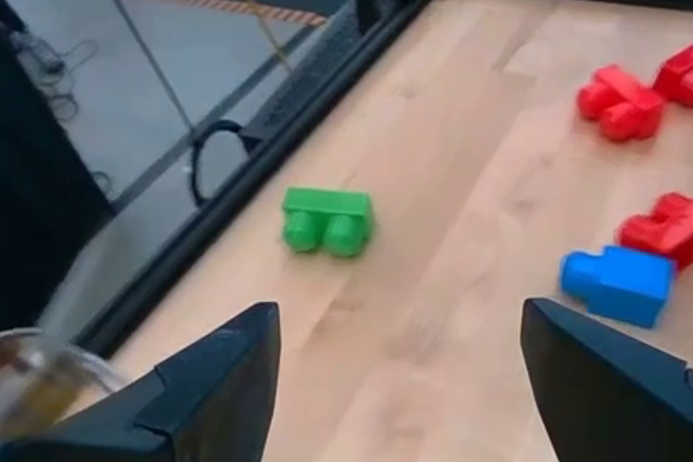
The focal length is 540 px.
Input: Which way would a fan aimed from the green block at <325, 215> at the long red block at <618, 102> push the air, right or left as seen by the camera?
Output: Right
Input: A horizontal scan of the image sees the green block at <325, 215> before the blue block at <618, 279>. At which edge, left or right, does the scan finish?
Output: Right
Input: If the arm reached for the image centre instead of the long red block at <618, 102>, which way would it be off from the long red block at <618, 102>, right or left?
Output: Left
